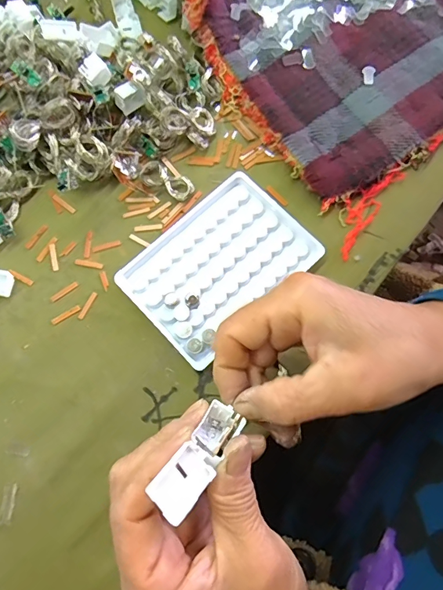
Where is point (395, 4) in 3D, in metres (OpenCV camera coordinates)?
(0.150, -0.250, 0.358)

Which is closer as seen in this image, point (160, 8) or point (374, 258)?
point (374, 258)

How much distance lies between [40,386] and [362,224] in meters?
0.26

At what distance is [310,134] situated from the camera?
0.33 meters

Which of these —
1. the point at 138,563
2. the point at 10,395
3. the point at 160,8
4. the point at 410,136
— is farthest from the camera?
the point at 160,8

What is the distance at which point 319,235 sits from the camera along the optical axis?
31.9 cm

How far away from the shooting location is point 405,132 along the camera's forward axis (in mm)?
323

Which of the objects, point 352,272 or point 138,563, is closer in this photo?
point 138,563

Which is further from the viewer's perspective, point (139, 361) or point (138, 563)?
point (139, 361)

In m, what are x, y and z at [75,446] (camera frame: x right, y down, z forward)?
(-0.099, 0.102, 0.280)

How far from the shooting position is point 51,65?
32.3 centimetres

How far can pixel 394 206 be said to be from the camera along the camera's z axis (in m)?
0.33

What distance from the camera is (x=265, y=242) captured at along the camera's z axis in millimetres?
315

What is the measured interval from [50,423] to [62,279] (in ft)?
0.34

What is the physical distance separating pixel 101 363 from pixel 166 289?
7.0 cm

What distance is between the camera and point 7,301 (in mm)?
307

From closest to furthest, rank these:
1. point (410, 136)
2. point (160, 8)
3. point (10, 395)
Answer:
point (10, 395) → point (410, 136) → point (160, 8)

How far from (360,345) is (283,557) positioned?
99 mm

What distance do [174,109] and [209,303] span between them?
0.15 metres

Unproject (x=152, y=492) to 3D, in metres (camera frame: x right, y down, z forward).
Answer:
(-0.027, 0.078, 0.165)

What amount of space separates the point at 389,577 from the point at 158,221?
0.27m

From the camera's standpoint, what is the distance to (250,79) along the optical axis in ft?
1.11

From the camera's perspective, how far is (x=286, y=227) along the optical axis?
0.32m
